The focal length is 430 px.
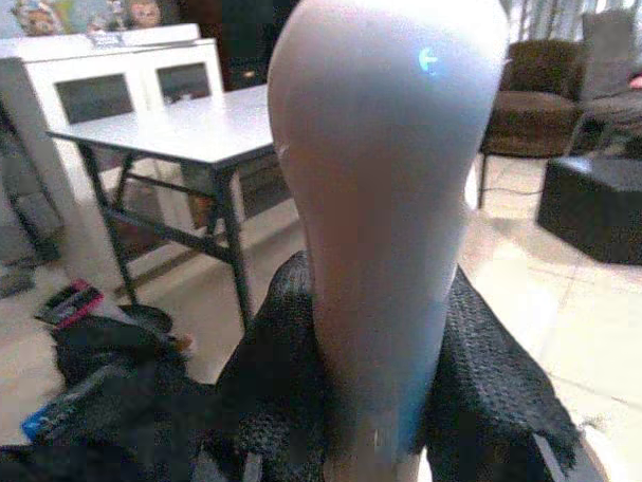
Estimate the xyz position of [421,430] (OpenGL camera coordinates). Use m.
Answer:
(0.016, -0.030, -0.068)

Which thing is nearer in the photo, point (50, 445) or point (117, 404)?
point (50, 445)

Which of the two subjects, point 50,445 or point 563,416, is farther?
point 50,445

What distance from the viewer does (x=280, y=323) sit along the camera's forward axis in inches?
2.65

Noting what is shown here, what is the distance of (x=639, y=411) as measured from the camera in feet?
3.243

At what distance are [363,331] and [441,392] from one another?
0.67 inches

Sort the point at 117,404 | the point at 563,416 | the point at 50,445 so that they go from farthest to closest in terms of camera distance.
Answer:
the point at 117,404 → the point at 50,445 → the point at 563,416

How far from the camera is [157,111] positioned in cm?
123.4

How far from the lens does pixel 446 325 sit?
6.6 centimetres

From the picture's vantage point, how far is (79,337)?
3.196 ft

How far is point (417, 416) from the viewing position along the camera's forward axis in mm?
66

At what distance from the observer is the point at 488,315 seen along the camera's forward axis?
0.069m

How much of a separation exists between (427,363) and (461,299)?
14mm

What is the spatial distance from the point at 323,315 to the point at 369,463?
29 mm

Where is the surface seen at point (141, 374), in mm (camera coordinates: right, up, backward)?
(-392, -293, -945)

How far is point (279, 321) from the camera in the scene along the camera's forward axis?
0.068 meters

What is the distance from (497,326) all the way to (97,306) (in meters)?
1.096
